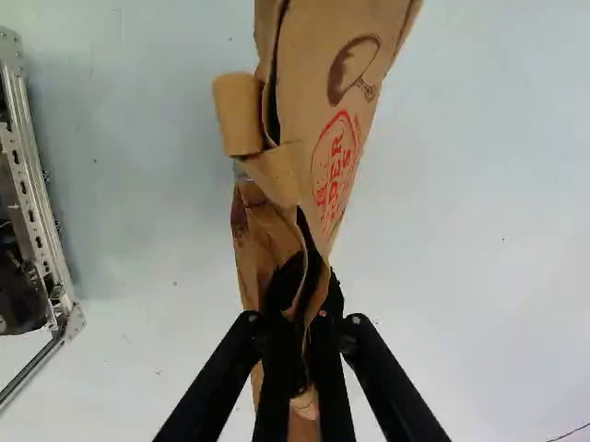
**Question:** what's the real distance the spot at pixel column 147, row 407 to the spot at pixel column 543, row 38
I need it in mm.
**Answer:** 1497 mm.

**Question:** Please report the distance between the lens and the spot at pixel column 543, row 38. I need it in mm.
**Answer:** 495 mm.

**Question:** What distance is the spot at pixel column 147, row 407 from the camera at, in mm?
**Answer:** 663 mm.

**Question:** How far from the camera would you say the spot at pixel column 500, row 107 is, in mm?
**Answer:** 536 mm.

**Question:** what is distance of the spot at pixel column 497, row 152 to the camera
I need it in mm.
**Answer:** 578 mm.

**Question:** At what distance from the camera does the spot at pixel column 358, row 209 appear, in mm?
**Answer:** 563 mm.

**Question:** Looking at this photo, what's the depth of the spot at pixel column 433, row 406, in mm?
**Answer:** 945 mm.

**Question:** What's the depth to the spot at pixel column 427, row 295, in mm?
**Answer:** 707 mm.

